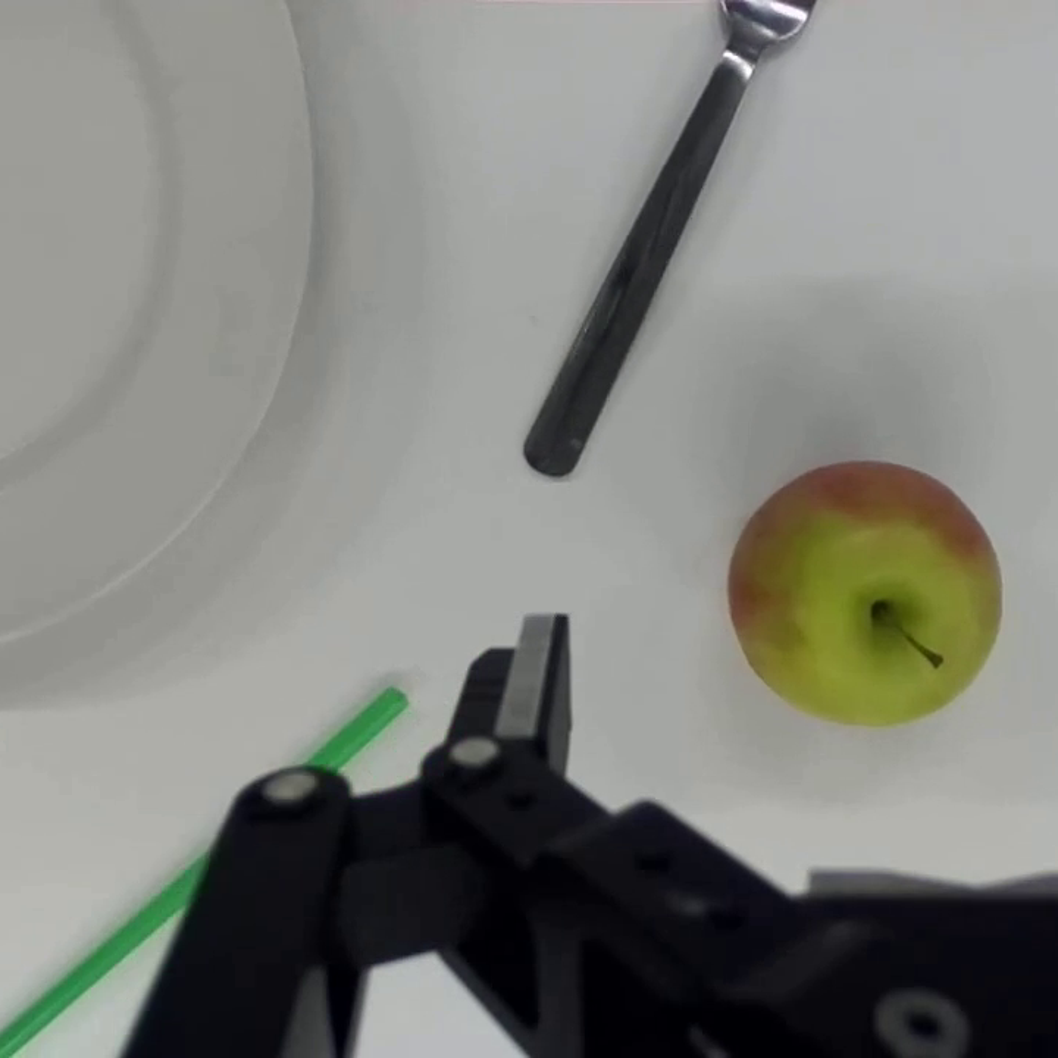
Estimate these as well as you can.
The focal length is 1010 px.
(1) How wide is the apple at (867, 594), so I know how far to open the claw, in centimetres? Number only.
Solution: 6.5
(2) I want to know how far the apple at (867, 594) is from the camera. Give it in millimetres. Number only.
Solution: 236
